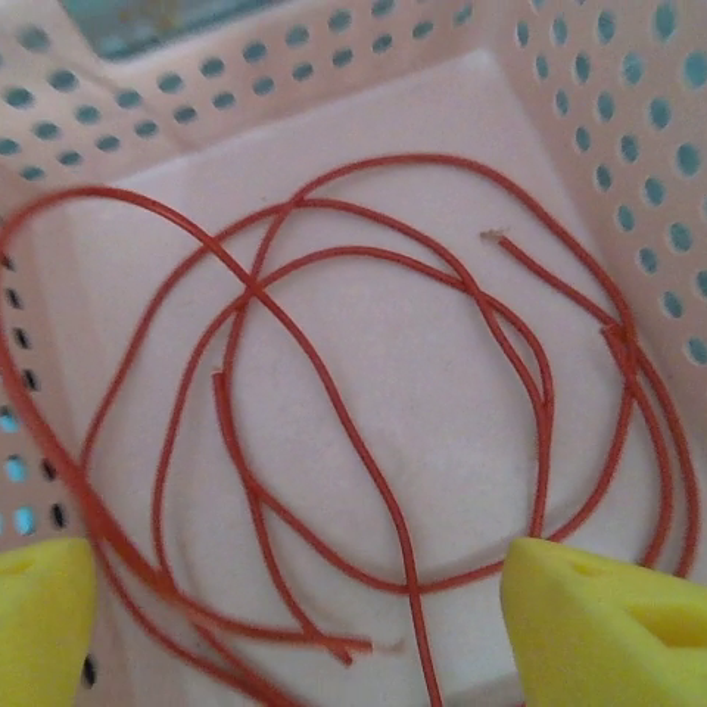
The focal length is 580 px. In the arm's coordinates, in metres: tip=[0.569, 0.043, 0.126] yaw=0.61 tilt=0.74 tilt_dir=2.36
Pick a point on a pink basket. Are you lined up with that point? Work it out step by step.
Pink basket: pixel (187, 105)
Spot straight below the gripper: (348, 537)
Error right in the image ~ -0.049 m
Error up in the image ~ 0.143 m
Image right, in the arm's axes = (cos(yaw), sin(yaw)) = (cos(0.61), sin(0.61)) = (0.820, 0.573)
Image up, in the arm's axes = (-sin(yaw), cos(yaw)) = (-0.573, 0.820)
Move = error right * image right + error up * image up = -0.049 * (0.820, 0.573) + 0.143 * (-0.573, 0.820) = (-0.122, 0.089) m
New position = tip + move = (0.569, 0.043) + (-0.122, 0.089) = (0.447, 0.132) m
Distance to move = sqrt((-0.122)**2 + 0.089**2) = 0.151 m
Lined up (within 0.02 m)? 0.151 >= 0.02, so no
